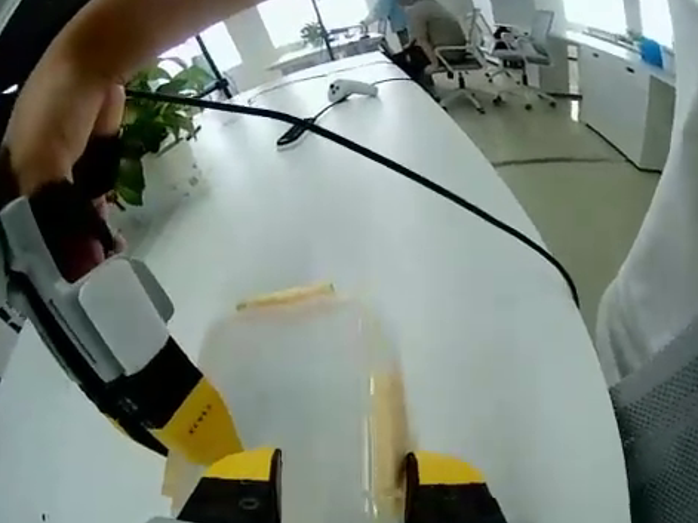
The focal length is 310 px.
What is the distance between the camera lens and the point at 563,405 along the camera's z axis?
0.148m

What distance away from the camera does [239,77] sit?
3.771 metres

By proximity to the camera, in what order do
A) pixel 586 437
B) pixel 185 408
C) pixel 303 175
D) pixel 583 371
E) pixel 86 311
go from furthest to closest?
pixel 303 175 > pixel 583 371 > pixel 586 437 > pixel 185 408 > pixel 86 311

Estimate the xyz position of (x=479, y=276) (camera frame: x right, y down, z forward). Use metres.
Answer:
(0.105, 0.010, 0.237)

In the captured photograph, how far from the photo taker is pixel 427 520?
2.31 inches

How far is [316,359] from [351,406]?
0.159 ft

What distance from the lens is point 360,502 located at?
14.2 cm

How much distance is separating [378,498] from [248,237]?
0.313 meters

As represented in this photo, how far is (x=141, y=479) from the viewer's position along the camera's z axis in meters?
0.176

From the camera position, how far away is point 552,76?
2225 millimetres

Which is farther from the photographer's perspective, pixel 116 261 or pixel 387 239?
pixel 387 239

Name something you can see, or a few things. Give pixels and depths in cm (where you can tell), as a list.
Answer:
- clear plastic food container (300,415)
- white table (470,326): 20.8 cm
- potted plant (159,111): 43.7 cm
- black cable (440,193)

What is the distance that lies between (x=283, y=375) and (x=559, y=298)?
0.222 meters

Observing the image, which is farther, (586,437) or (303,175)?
(303,175)

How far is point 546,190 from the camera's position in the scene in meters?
1.484

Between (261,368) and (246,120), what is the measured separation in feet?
2.778

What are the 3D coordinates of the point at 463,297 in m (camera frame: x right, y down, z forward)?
(0.087, 0.025, 0.227)

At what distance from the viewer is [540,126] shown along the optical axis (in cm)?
202.3
